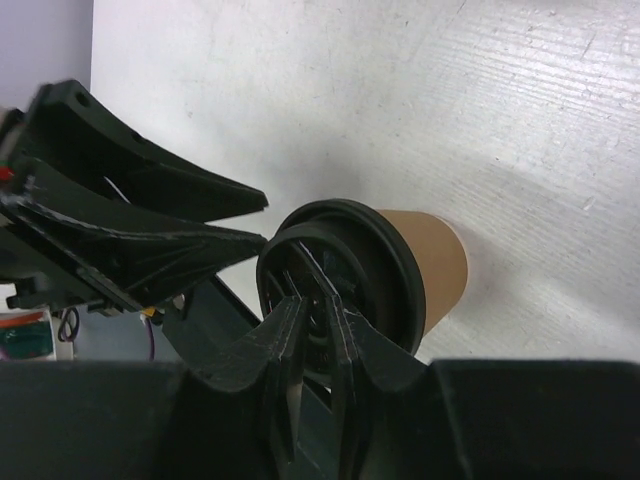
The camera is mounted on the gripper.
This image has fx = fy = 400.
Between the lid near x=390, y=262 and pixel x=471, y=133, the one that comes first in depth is the lid near x=390, y=262.
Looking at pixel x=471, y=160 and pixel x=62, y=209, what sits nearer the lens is pixel x=62, y=209.
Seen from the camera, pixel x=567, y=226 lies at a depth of 192mm.
